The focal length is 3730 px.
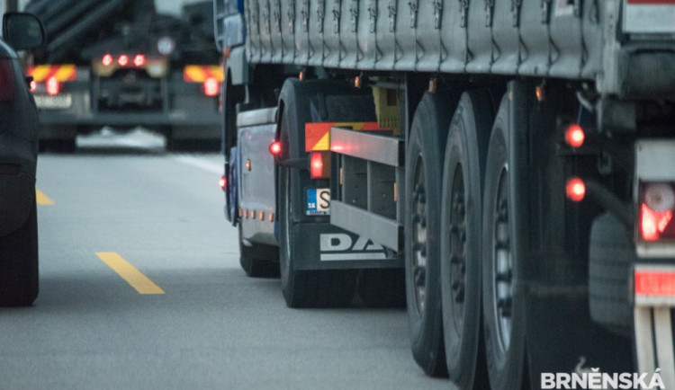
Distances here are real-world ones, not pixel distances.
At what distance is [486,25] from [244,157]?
1148 cm

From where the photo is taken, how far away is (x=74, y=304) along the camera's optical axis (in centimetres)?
2181

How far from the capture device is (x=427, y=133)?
1619 cm

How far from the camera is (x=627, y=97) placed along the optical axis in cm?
1074

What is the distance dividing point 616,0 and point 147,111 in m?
49.9

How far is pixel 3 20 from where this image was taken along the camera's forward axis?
2187 centimetres

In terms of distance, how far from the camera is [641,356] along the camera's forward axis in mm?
11578

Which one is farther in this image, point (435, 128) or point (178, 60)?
point (178, 60)

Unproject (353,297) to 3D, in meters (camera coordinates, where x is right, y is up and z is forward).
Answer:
(0.09, -0.60, 21.75)

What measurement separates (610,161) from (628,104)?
108cm

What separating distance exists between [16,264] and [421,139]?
4.96 meters

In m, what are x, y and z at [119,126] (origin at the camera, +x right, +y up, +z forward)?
(-3.56, 1.12, 60.84)

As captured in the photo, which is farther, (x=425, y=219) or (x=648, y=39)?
(x=425, y=219)

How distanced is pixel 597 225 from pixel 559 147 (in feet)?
2.76

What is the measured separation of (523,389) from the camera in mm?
13164

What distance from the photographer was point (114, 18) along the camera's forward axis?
58406mm

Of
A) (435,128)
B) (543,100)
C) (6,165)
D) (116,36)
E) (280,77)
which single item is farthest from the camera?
(116,36)

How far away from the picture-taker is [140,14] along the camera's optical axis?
58.4 m

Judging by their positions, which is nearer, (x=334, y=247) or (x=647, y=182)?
(x=647, y=182)

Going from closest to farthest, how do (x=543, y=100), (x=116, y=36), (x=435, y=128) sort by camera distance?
(x=543, y=100) → (x=435, y=128) → (x=116, y=36)

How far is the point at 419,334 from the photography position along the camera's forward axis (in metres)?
16.6

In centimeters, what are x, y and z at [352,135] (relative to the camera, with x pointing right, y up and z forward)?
(8, 32, 2008)

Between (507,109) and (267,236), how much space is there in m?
10.0
